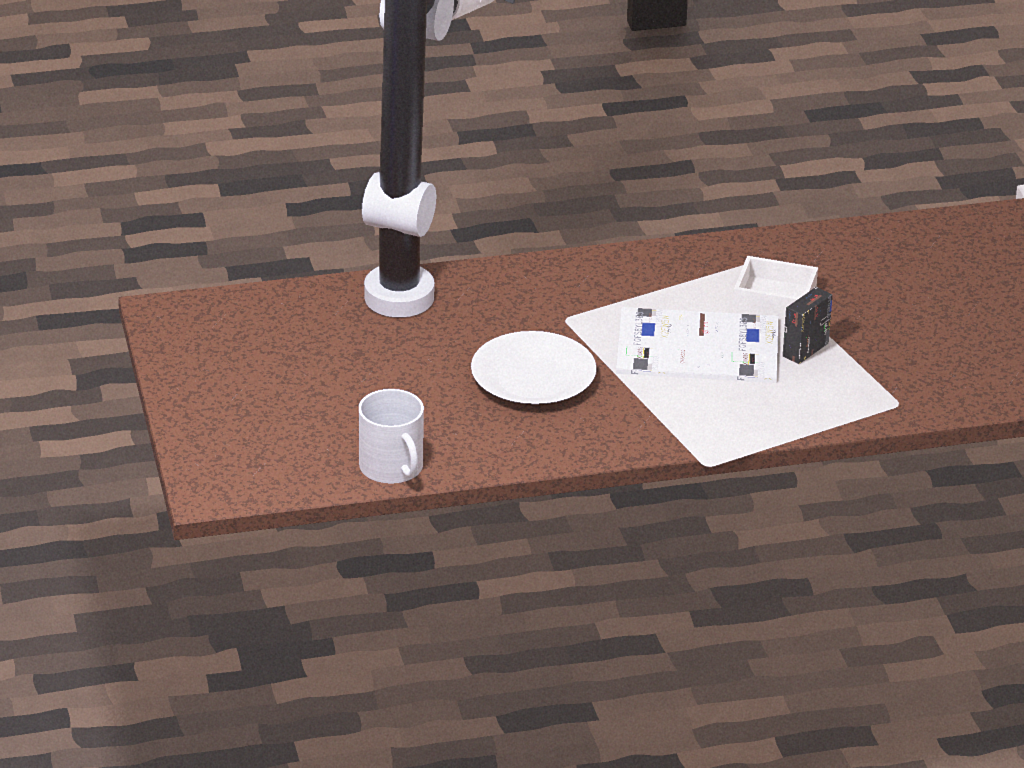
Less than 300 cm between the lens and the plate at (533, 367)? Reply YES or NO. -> NO
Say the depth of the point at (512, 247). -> 702 cm from the camera.
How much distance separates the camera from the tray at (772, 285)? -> The camera is 557 cm from the tray at (772, 285).
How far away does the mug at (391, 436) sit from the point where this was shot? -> Estimated at 511 cm.
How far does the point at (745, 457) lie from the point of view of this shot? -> It's roughly 523 cm from the lens.
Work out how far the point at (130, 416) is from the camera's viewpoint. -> Approximately 655 cm.
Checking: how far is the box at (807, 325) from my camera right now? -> The camera is 538 cm from the box at (807, 325).
